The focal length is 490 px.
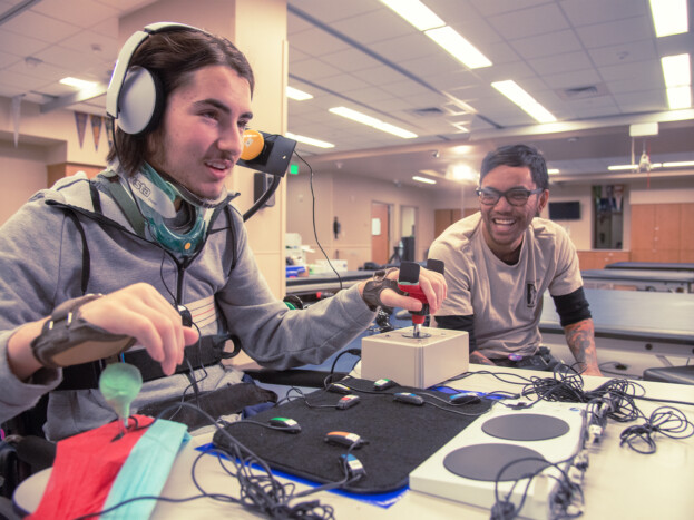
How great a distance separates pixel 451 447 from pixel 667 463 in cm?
30

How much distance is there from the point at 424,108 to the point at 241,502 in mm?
6816

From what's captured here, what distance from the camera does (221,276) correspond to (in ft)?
3.74

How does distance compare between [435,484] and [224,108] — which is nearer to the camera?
[435,484]

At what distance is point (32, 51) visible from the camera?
194 inches

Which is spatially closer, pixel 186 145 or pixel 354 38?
pixel 186 145

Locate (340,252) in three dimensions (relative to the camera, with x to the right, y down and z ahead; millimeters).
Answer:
(-165, -188, 11812)

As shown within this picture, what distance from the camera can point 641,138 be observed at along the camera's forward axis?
26.5 feet

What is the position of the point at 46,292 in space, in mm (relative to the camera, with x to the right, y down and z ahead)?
(-508, 54, 821)

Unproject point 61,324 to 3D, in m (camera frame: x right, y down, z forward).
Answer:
(-0.31, 0.07, 0.53)

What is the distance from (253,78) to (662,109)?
7601mm

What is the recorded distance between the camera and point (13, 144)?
7317 mm

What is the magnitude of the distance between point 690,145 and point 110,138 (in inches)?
392

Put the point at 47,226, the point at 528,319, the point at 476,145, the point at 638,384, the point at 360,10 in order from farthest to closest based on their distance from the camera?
the point at 476,145, the point at 360,10, the point at 528,319, the point at 638,384, the point at 47,226

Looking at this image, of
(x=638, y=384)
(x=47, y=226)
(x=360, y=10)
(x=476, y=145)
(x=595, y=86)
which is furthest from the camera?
(x=476, y=145)

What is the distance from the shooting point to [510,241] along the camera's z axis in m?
1.71

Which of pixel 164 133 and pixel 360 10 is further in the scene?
pixel 360 10

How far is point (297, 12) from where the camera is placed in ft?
13.4

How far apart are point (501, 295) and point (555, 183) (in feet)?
43.4

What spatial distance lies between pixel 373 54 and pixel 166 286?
4520mm

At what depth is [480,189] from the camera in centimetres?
175

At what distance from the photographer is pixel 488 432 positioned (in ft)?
2.35

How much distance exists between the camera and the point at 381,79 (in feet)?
18.5
